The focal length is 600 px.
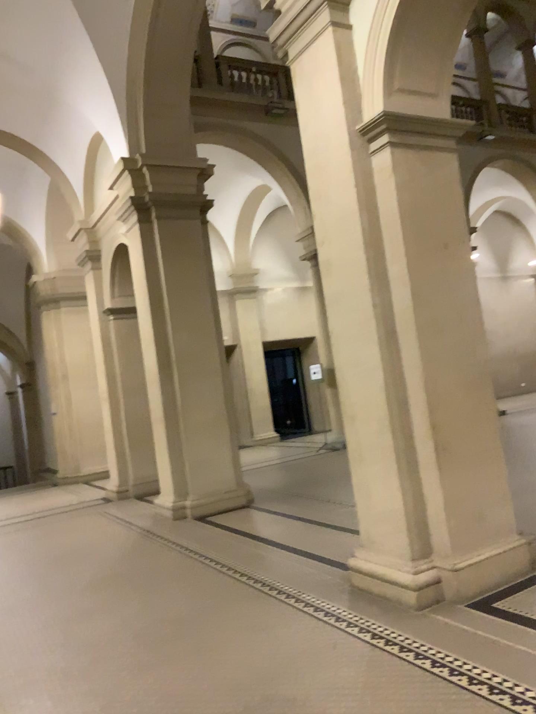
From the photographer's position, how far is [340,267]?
13.9ft

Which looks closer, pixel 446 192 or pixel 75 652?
pixel 75 652

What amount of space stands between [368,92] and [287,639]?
3523 mm

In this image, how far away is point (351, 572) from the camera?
14.8 ft

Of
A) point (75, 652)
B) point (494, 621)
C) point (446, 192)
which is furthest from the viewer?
point (446, 192)

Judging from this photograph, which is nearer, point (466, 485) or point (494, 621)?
point (494, 621)

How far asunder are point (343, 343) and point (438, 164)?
4.54 feet

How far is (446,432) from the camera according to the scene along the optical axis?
12.8 feet

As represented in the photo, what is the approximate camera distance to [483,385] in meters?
4.08

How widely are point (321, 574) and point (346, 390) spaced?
1.46 meters

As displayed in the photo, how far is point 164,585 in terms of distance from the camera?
4.80 m

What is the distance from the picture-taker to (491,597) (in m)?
3.70

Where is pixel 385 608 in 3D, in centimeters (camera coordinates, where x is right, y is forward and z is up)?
(75, 377, -164)

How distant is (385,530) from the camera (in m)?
4.12

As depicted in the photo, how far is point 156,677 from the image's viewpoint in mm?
3316

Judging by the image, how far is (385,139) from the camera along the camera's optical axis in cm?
405

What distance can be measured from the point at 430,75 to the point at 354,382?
2172 mm

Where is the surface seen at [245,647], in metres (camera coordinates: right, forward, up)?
(-0.12, 3.51, -1.75)

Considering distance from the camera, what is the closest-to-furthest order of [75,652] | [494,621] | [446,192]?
[494,621]
[75,652]
[446,192]

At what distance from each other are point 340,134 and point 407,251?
3.18ft

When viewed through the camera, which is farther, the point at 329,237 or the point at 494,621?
the point at 329,237

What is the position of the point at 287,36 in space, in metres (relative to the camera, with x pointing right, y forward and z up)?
(0.16, 4.54, 2.38)

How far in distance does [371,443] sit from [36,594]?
309 cm
